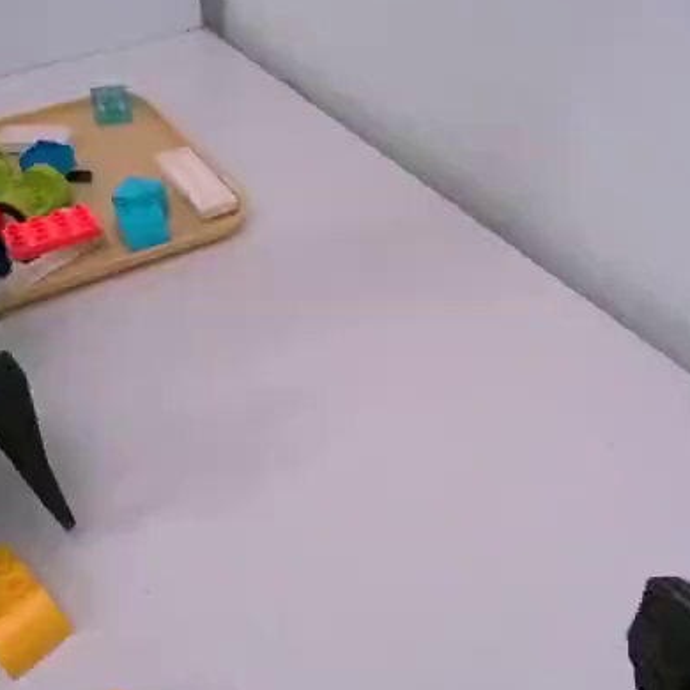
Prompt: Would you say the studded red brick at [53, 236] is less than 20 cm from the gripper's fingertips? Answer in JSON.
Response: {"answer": false}

